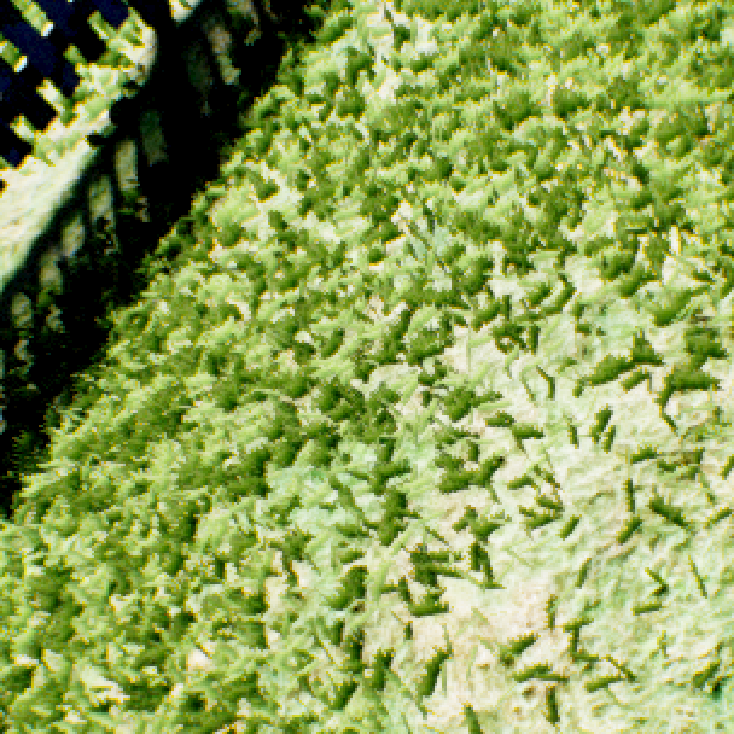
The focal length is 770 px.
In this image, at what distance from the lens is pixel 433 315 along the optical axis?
2436 mm

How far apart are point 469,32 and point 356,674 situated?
93.8 inches

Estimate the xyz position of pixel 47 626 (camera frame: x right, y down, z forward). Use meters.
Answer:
(-1.02, 0.84, 2.52)

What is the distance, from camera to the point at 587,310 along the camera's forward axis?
224 centimetres

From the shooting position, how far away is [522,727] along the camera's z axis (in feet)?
5.86

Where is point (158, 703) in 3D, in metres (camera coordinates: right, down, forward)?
(-0.60, 0.98, 2.23)

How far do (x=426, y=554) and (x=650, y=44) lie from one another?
1.78 meters

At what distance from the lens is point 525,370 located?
2212 millimetres

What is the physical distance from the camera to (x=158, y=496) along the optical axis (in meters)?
2.59

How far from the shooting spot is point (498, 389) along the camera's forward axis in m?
2.25

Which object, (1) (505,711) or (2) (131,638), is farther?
(2) (131,638)

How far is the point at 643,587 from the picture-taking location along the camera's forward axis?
181 cm

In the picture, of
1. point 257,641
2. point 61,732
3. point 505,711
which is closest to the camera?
point 505,711

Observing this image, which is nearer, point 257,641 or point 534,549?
point 534,549

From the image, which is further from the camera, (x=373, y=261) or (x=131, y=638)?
(x=373, y=261)

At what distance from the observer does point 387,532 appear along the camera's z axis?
2141mm

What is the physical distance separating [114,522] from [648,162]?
2.08m

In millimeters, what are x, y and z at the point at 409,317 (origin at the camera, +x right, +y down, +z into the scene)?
(147, -152, 2509)

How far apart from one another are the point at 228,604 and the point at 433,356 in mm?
961

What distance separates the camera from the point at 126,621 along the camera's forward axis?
7.71ft

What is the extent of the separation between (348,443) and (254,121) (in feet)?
5.28

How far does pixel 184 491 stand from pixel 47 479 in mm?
704

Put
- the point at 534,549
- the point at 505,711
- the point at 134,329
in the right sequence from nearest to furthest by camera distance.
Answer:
the point at 505,711, the point at 534,549, the point at 134,329
